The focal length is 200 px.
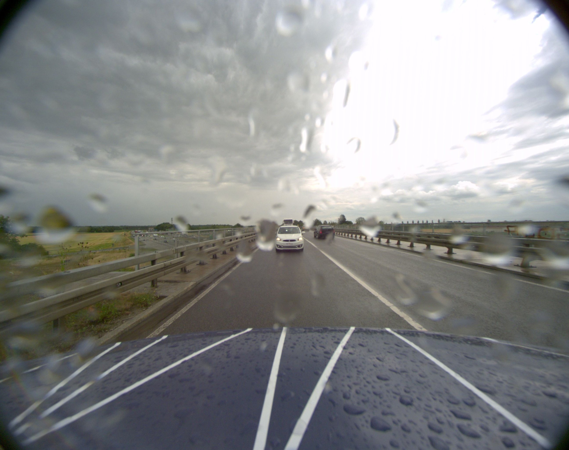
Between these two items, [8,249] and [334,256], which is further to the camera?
[8,249]

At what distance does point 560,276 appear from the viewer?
5.19 metres

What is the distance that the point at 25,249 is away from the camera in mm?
63373

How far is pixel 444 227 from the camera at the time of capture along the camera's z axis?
12991mm

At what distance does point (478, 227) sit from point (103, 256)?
86.3 metres

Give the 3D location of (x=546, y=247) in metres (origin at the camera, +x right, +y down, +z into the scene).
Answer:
(6.92, 0.53, 5.29)

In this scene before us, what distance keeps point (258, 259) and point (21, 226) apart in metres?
96.7

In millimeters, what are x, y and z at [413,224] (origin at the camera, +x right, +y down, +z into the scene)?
(10285, -206, 16095)

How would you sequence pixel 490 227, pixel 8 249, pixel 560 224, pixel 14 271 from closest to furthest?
pixel 560 224
pixel 490 227
pixel 14 271
pixel 8 249

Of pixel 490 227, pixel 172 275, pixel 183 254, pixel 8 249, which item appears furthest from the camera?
pixel 8 249

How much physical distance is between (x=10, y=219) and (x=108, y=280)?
9774 centimetres

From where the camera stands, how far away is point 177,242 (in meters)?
7.70

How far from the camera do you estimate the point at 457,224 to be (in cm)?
1206

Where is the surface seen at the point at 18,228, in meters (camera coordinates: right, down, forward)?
(-83.43, 0.51, 62.29)

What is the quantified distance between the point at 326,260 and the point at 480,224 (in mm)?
8771

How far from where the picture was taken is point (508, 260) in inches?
286

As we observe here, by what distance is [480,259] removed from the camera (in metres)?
7.53

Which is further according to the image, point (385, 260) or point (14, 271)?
point (14, 271)

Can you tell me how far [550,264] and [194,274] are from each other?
32.2 ft

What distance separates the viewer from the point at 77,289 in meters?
3.07

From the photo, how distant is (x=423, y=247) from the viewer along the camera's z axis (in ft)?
37.7

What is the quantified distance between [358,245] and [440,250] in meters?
4.59
